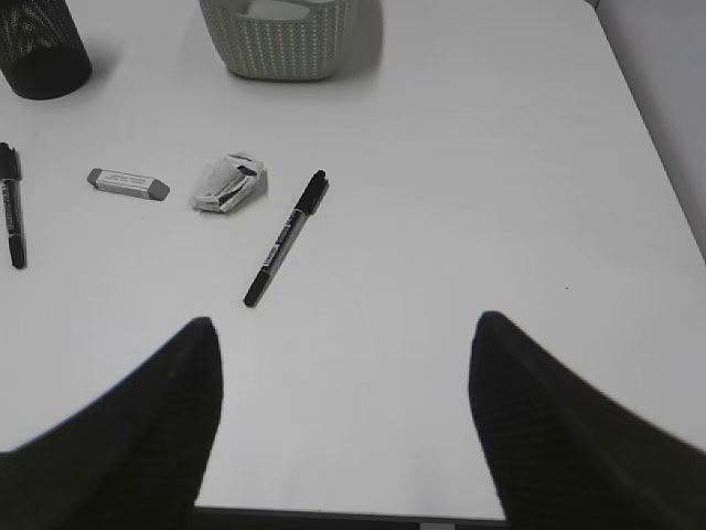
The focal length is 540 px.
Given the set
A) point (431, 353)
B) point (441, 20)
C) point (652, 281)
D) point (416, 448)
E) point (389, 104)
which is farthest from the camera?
point (441, 20)

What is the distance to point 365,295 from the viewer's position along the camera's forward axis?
0.40 m

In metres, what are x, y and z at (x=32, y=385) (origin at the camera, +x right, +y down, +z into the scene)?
(-0.209, 0.092, 0.354)

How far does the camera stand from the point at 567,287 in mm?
407

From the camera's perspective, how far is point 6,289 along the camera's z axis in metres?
0.40

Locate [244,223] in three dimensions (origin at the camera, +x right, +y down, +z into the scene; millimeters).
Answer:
(-90, -17, 438)

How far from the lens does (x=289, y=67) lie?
0.53m

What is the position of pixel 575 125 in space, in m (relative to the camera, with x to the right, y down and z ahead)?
(0.209, -0.113, 0.517)

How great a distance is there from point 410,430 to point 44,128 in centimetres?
42.1

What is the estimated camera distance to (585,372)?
0.37m

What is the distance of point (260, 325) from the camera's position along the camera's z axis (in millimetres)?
383

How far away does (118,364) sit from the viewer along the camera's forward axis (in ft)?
1.20

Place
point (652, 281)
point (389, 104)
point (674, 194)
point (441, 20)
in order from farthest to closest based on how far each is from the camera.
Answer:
point (441, 20) → point (389, 104) → point (674, 194) → point (652, 281)

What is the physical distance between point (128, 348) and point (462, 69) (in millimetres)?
418

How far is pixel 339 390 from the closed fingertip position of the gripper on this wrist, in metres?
0.24

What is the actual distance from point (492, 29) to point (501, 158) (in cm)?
20.6

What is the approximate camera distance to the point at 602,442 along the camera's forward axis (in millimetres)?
73

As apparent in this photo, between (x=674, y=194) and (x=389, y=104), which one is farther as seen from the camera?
(x=389, y=104)

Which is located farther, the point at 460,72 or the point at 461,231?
the point at 460,72

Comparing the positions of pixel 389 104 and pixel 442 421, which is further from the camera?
pixel 389 104

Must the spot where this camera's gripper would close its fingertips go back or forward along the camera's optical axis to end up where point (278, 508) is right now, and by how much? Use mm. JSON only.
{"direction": "forward", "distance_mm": 193}

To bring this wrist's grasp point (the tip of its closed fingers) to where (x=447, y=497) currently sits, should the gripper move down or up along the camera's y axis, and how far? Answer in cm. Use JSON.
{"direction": "down", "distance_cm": 12.2}

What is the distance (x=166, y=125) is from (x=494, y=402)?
47.2 cm

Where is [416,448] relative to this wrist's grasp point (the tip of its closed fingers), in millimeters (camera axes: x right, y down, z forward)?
(39, 100, 213)

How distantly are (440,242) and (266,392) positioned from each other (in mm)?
177

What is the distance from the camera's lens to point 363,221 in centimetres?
44.2

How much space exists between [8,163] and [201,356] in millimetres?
450
